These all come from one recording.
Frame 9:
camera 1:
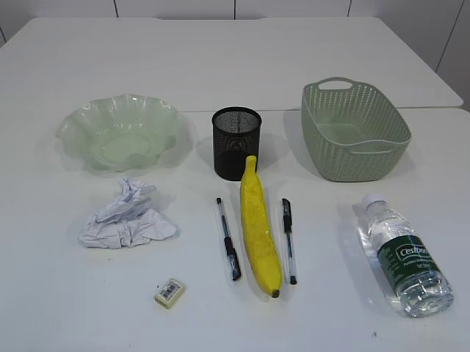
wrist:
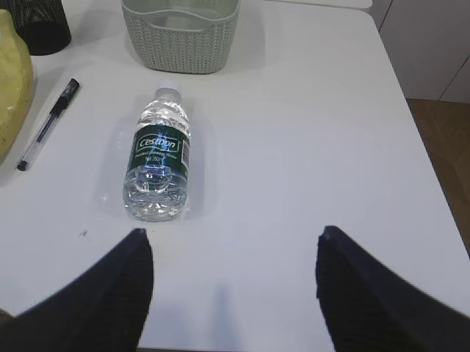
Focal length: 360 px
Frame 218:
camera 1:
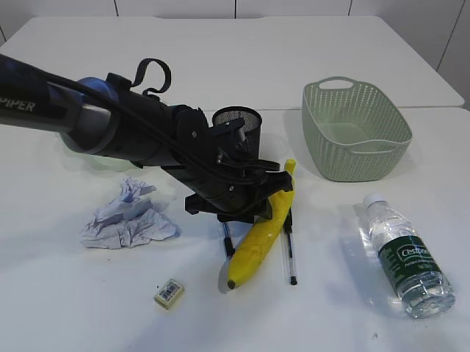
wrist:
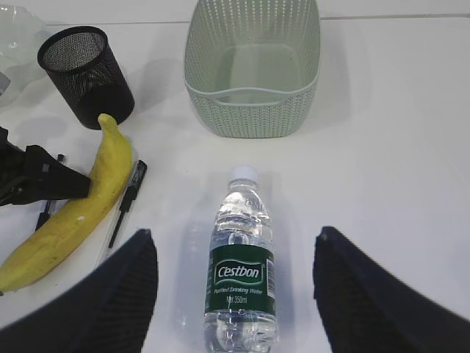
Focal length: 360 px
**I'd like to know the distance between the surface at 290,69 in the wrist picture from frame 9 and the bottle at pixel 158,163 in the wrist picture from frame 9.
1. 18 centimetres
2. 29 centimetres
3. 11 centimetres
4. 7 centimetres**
2. 29 centimetres

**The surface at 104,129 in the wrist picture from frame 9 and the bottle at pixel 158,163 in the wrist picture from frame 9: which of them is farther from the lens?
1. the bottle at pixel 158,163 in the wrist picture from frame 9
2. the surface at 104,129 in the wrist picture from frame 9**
2. the surface at 104,129 in the wrist picture from frame 9

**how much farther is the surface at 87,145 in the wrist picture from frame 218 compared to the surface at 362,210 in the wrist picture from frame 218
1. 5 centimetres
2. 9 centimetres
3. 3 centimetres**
2. 9 centimetres

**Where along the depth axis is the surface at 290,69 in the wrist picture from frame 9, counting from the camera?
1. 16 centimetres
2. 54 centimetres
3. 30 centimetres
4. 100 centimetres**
2. 54 centimetres

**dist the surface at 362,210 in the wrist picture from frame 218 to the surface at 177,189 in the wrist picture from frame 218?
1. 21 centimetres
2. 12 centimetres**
1. 21 centimetres

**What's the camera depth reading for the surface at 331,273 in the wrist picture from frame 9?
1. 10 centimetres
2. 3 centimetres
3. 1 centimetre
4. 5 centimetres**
1. 10 centimetres

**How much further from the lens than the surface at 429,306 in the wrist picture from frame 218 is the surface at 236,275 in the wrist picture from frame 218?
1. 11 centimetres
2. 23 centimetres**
2. 23 centimetres

